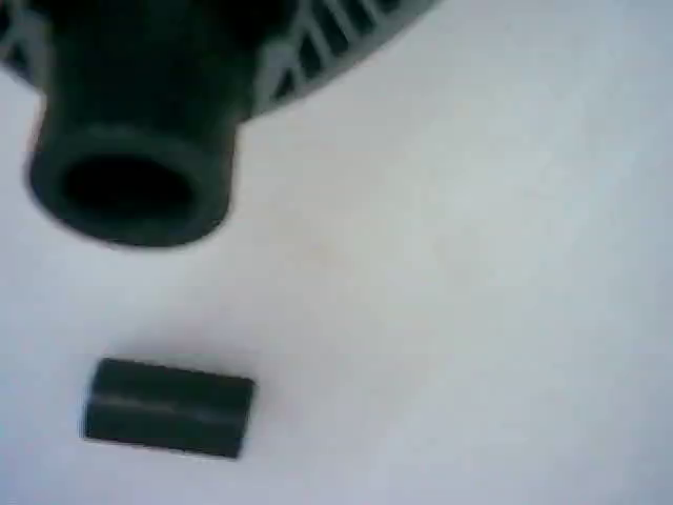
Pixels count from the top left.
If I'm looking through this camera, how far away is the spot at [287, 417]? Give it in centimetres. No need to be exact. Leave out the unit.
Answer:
21
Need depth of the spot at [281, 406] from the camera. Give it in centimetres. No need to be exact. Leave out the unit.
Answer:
21
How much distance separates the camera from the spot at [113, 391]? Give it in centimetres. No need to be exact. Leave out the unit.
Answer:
20
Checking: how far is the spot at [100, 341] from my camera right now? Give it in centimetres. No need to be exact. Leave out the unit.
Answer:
22
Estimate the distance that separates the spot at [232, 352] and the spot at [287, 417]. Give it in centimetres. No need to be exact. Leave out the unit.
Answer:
4
